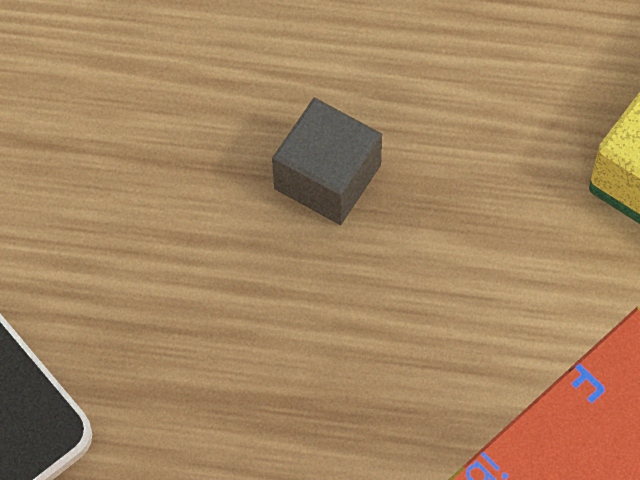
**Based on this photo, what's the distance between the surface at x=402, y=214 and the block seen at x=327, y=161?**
3.8 cm

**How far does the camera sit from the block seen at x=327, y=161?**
71.8 cm

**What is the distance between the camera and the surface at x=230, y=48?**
76.7 cm

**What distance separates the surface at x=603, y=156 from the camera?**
71.3 cm

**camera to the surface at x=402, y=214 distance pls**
74.0 cm

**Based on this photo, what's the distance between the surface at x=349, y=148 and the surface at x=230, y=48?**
7.4 cm

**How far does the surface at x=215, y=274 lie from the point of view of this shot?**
73.1 cm

